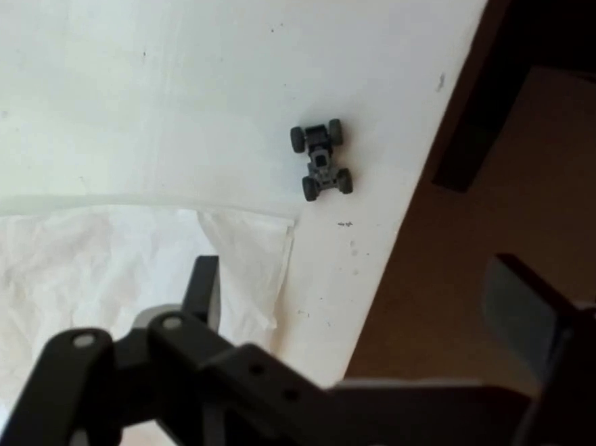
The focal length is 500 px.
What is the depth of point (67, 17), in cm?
24.0
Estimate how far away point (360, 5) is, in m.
0.23
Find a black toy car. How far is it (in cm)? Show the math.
Location: (314, 139)
Edge pixels: (314, 125), (327, 188)
Size in pixels = sqrt((327 - 314)^2 + (188 - 125)^2) = 64 px
Real size: about 3.2 cm
Distance = focal length * real size / size in pixels = 500 * 3.2 / 64 = 25.0 cm
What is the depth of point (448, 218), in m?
1.02
